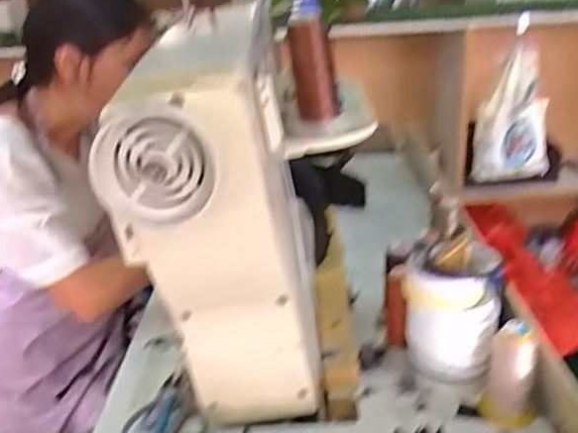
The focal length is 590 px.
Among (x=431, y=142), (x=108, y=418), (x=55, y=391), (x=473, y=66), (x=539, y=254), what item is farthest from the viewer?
(x=539, y=254)

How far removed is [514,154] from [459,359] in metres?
1.046

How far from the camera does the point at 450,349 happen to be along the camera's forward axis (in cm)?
71.3

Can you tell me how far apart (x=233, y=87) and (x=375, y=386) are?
42.9 cm

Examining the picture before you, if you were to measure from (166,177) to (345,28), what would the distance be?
44.67 inches

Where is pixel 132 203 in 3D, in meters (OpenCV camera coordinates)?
(-0.142, -0.012, 0.534)

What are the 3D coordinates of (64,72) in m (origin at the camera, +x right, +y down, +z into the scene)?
(-0.344, -0.221, 0.905)

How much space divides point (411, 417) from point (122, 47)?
63.3cm

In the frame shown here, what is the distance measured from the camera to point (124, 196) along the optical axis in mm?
532

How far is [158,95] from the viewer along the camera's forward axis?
19.91 inches

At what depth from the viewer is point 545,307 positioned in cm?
188.1

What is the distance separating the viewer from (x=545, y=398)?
66.0cm

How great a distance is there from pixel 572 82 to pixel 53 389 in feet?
5.025

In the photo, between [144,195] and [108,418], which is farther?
[108,418]

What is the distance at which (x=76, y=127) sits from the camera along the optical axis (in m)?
1.026

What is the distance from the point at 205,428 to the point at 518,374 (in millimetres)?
369

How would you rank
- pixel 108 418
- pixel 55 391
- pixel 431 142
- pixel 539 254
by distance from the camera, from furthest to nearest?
pixel 539 254 → pixel 431 142 → pixel 55 391 → pixel 108 418

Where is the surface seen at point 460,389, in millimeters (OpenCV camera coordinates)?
(209, 212, 719)

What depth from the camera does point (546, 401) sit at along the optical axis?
66.2 centimetres

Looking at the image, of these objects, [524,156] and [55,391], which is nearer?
[55,391]

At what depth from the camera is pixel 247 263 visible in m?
0.582

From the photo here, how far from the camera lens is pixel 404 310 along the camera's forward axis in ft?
2.456
